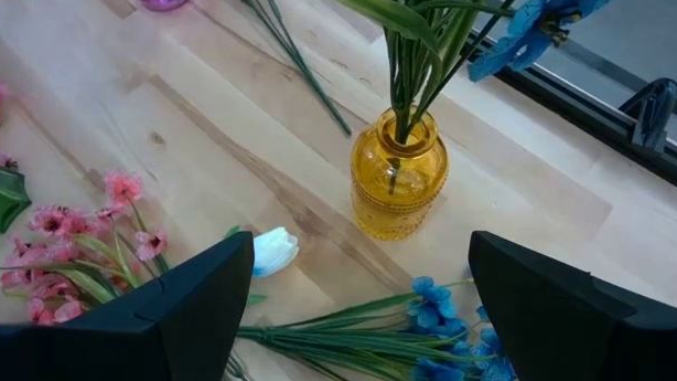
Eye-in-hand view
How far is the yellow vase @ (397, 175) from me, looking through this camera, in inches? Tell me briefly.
8.8 inches from the camera.
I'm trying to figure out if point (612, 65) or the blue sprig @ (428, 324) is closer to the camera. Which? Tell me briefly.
The blue sprig @ (428, 324) is the nearer one.
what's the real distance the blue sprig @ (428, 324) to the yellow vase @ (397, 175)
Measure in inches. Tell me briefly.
About 4.9 inches apart.
